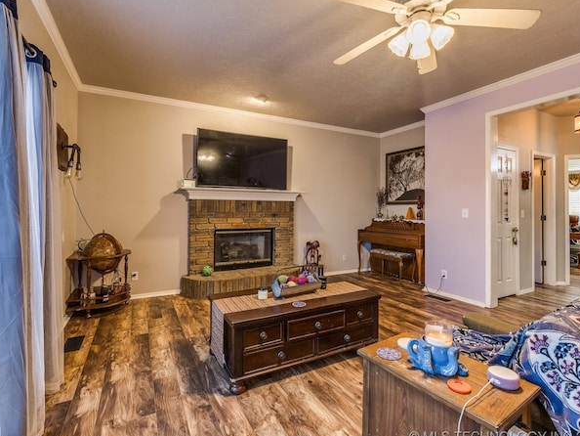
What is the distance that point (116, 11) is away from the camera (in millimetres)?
2245

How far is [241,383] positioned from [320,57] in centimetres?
289

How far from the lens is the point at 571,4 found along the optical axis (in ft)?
6.82

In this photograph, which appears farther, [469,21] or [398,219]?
[398,219]

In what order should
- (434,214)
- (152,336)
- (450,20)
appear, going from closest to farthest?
(450,20), (152,336), (434,214)

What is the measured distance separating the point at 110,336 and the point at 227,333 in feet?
4.80

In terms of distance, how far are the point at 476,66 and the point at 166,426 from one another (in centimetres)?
404

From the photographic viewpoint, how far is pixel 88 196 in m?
3.71

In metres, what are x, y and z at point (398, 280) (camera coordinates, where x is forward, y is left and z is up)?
(4.87, -1.82, -1.03)

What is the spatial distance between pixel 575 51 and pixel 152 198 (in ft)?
16.2

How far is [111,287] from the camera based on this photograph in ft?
12.0

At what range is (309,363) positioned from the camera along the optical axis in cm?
232

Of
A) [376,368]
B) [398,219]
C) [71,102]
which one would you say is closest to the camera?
[376,368]

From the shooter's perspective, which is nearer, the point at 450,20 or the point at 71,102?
the point at 450,20

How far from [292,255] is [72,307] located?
2.95 m

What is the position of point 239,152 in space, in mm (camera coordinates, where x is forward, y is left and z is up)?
(4373, 740, 961)

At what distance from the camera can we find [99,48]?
2770 mm

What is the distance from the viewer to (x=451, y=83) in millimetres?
3419

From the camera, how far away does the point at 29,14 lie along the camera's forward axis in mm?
2041

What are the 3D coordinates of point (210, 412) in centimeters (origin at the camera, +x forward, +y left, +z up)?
(178, 47, -116)

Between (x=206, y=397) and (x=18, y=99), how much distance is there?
1.92 meters

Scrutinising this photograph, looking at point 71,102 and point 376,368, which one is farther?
point 71,102

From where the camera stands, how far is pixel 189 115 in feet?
13.9
